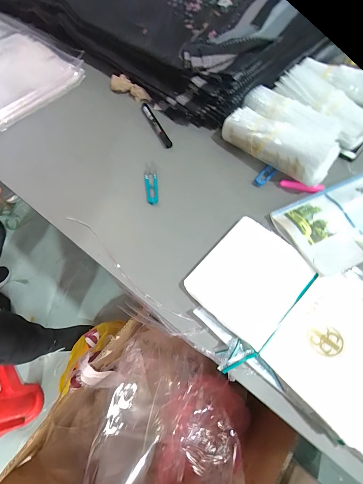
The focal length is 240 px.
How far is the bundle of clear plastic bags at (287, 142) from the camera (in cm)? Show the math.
Edge pixels: (234, 110), (332, 164)
Real span across the line of sight ≈ 22.1 cm
Apparent span = √((332 − 234)² + (164 − 110)²) = 112 px
Distance = focal length × real span / apparent span = 240 × 22.1 / 112 = 47.4 cm
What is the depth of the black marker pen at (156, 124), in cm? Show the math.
Edge pixels: (142, 104), (170, 148)
Real span across the line of sight ≈ 11.8 cm
Apparent span = √((170 − 142)² + (148 − 104)²) = 52 px
Distance = focal length × real span / apparent span = 240 × 11.8 / 52 = 54.5 cm
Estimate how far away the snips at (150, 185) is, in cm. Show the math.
Edge pixels: (149, 165), (153, 205)
Real span across the line of sight ≈ 8.1 cm
Apparent span = √((153 − 149)² + (205 − 165)²) = 40 px
Distance = focal length × real span / apparent span = 240 × 8.1 / 40 = 48.6 cm
